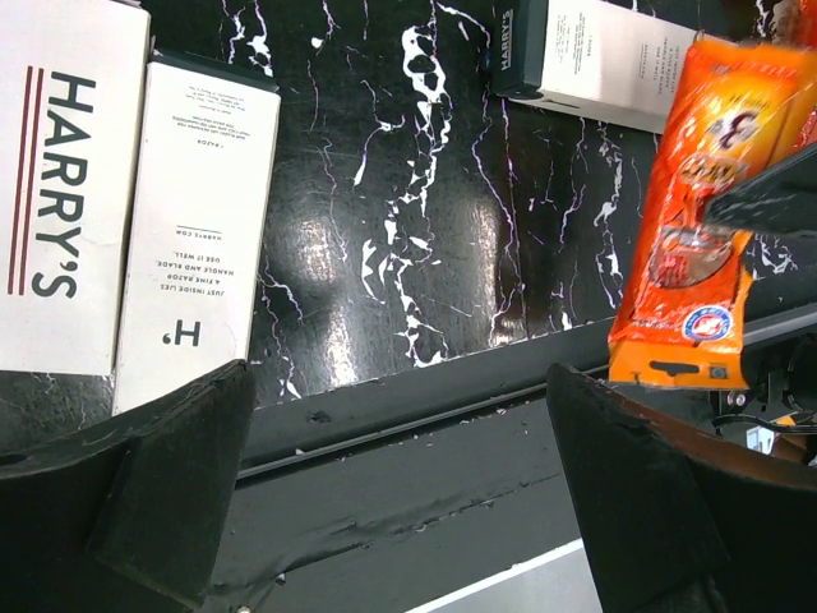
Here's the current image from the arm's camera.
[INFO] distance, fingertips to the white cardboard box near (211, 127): 158 mm.
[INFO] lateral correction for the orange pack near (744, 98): Right.
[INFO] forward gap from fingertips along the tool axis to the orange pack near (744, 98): 155 mm.
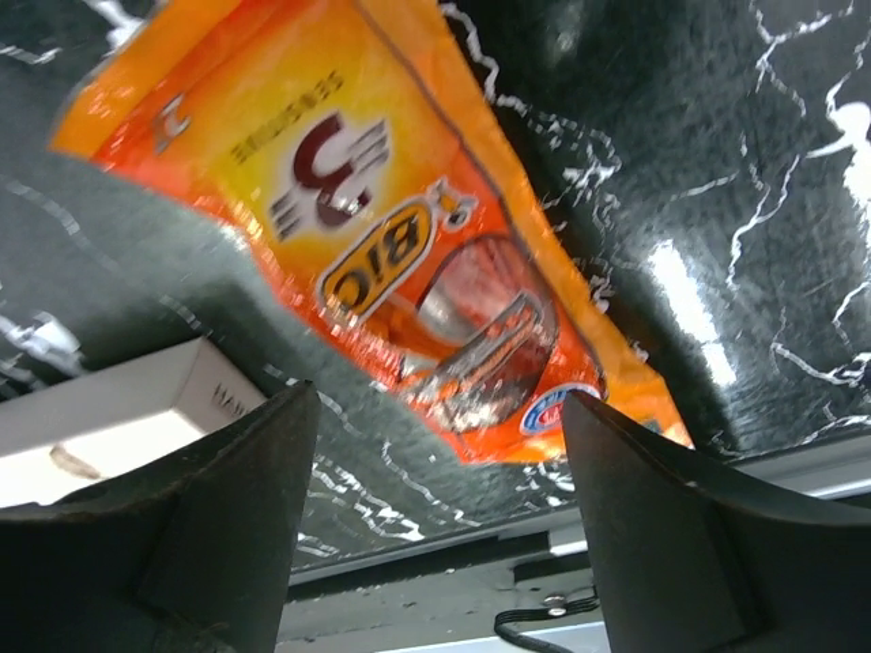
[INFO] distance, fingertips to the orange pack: 79 mm.
